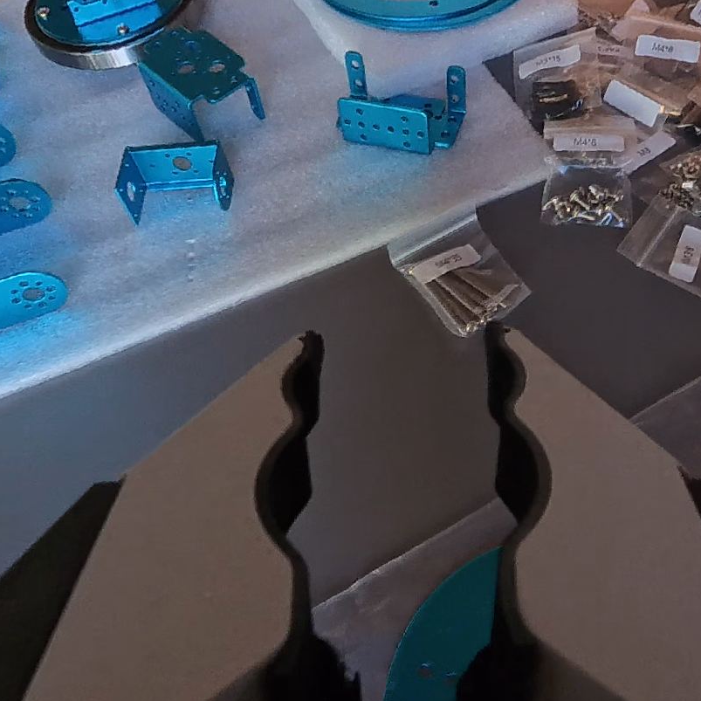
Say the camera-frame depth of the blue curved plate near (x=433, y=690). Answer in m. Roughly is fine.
0.21 meters
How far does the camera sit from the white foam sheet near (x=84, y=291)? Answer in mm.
317 millimeters
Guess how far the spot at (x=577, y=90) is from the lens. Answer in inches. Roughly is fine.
13 inches
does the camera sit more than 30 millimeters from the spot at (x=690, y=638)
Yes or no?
yes
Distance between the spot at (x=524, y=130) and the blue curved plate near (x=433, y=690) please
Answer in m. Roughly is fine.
0.25 meters
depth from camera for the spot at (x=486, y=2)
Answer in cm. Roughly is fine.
36 centimeters
